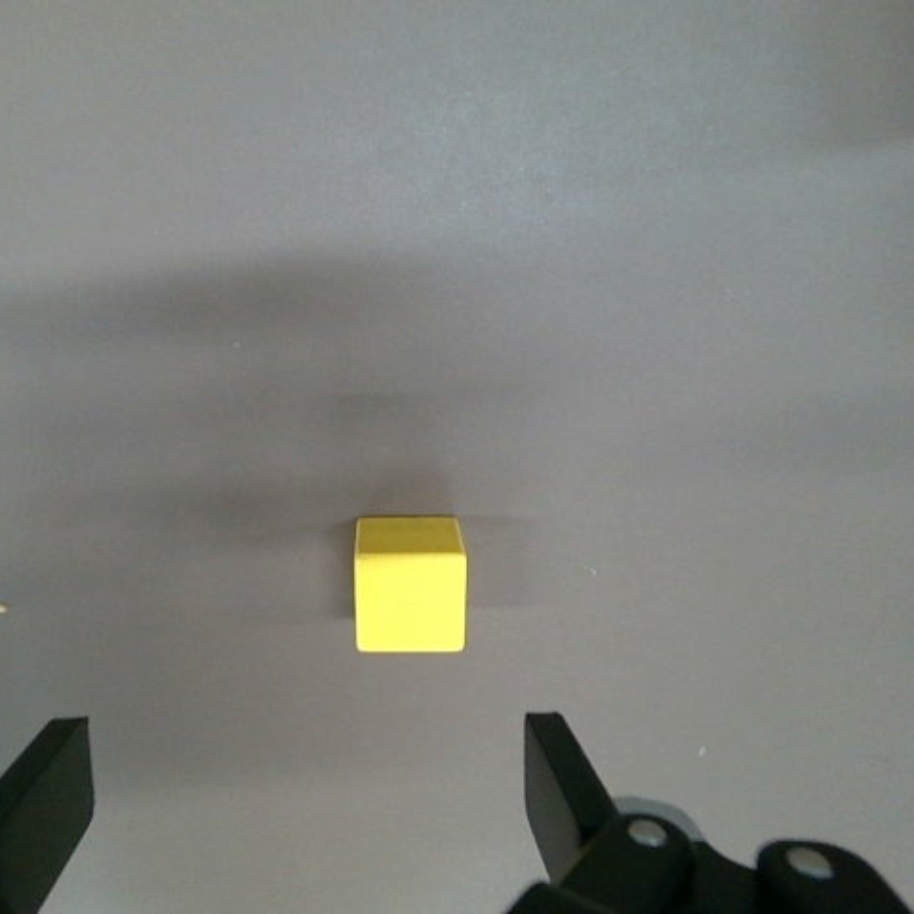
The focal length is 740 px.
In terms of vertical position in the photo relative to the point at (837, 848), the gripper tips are further up.
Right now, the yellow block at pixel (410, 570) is 170 millimetres from the gripper tips.
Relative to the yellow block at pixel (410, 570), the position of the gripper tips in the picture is lower.
